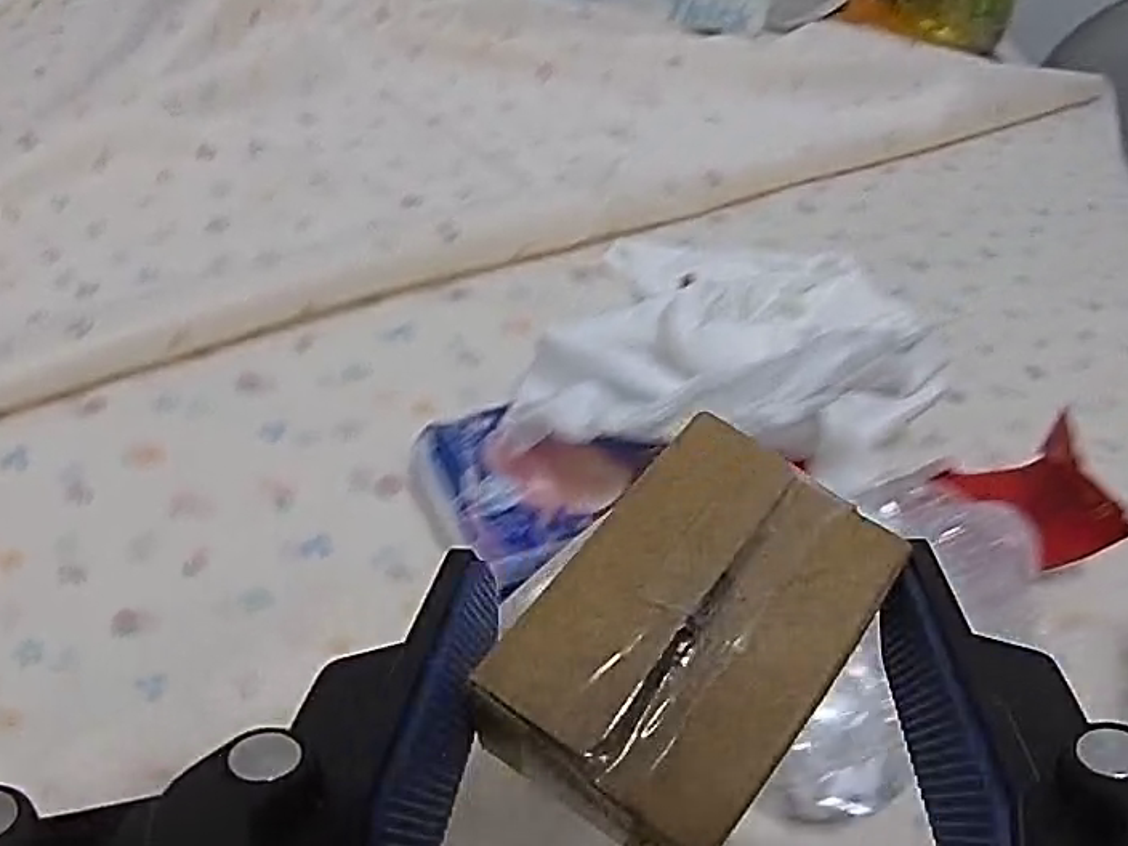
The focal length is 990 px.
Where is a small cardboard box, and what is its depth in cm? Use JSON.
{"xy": [684, 643], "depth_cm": 10.5}
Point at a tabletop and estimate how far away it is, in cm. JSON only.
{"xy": [44, 290], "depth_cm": 27.1}
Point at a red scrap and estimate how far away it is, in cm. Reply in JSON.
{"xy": [1053, 499], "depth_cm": 27.2}
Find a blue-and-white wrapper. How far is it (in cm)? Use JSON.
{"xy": [508, 491], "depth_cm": 23.3}
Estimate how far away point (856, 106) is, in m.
0.516
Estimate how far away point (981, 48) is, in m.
0.728
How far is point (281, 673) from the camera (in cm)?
19.8
